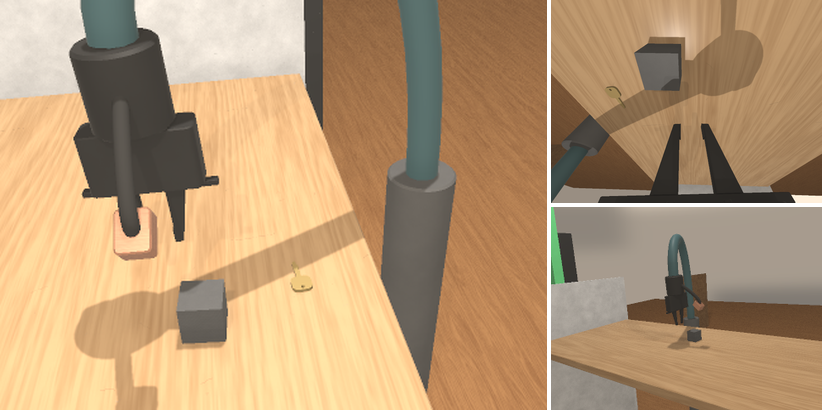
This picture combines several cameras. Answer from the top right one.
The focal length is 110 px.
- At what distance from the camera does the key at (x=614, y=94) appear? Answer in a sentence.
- Judging by eye, the key at (x=614, y=94) is 18.6 cm from the camera.
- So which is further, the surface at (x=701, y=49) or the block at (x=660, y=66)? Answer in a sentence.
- Of the surface at (x=701, y=49) and the block at (x=660, y=66), the more distant from the viewpoint is the surface at (x=701, y=49).
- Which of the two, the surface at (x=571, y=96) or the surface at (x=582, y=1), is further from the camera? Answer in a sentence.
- Seen from the camera, of the surface at (x=571, y=96) and the surface at (x=582, y=1) the further one is the surface at (x=571, y=96).
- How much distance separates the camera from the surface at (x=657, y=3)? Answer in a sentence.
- The surface at (x=657, y=3) is at a depth of 11.3 cm.
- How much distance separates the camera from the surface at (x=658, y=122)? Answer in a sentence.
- The surface at (x=658, y=122) appears at a camera distance of 23.8 cm.
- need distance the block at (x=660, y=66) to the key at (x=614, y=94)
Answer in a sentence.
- The actual distance between the block at (x=660, y=66) and the key at (x=614, y=94) is close to 12.8 cm.
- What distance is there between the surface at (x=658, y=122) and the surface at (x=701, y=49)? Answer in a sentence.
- The surface at (x=658, y=122) and the surface at (x=701, y=49) are 17.4 cm apart.
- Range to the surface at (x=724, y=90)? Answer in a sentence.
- Judging by eye, the surface at (x=724, y=90) is 17.9 cm from the camera.
